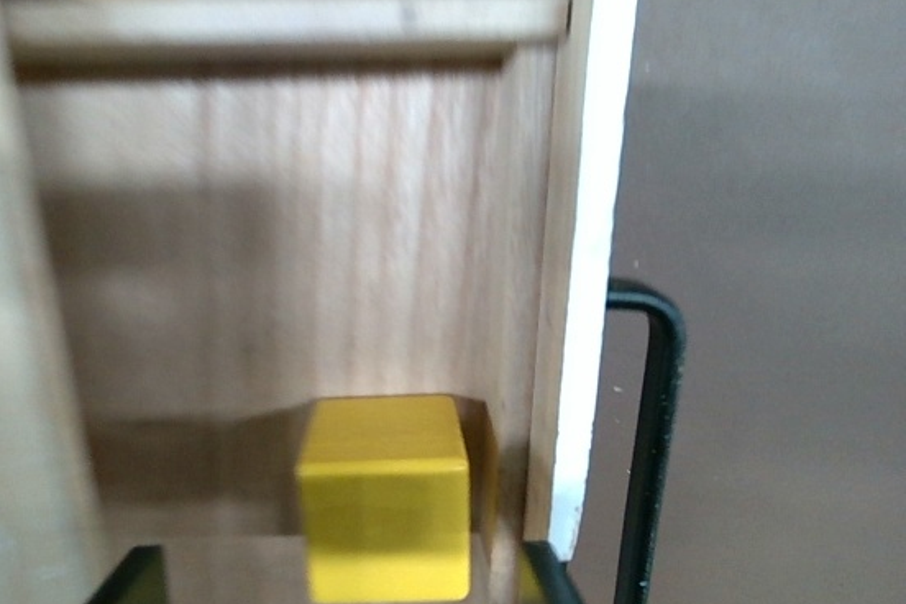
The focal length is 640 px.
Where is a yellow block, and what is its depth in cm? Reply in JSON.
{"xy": [383, 498], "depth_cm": 16.3}
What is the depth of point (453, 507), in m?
0.16
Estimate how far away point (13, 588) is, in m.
0.14
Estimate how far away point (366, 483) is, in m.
0.16
